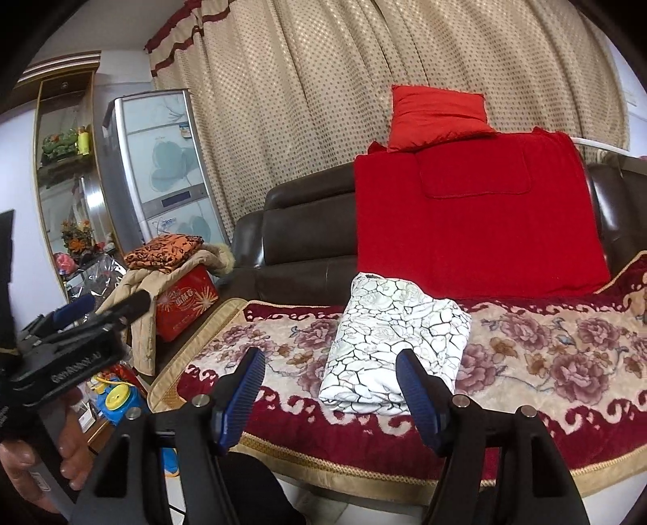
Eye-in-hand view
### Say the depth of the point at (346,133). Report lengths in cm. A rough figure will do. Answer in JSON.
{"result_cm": 99}

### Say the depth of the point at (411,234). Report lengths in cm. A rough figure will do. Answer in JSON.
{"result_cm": 76}

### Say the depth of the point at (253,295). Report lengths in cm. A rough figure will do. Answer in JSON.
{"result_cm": 105}

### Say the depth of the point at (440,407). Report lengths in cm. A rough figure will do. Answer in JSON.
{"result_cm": 8}

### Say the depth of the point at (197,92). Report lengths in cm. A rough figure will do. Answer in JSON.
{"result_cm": 106}

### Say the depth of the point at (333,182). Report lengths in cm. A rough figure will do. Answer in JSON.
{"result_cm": 95}

